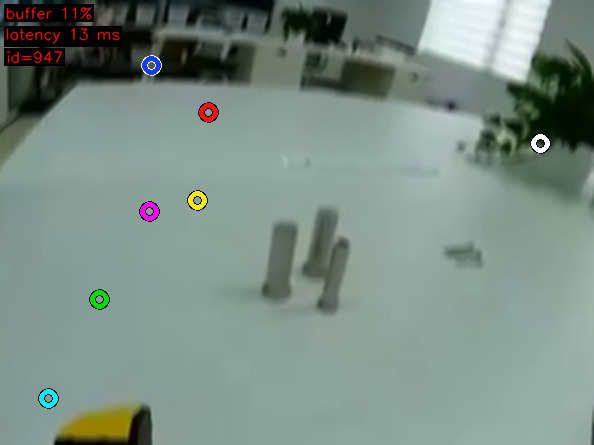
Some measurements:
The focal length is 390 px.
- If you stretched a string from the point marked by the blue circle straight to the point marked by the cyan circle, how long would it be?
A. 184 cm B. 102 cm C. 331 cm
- C. 331 cm
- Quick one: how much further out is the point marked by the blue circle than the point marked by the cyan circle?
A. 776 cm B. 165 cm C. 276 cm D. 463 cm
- C. 276 cm
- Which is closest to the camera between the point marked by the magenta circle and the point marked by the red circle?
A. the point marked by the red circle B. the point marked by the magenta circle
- B. the point marked by the magenta circle
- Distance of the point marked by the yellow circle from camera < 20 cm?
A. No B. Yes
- A. No
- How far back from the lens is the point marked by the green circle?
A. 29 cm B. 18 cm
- A. 29 cm
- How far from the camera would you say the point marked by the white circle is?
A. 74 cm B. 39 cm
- A. 74 cm
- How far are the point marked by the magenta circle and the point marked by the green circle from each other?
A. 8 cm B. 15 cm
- B. 15 cm
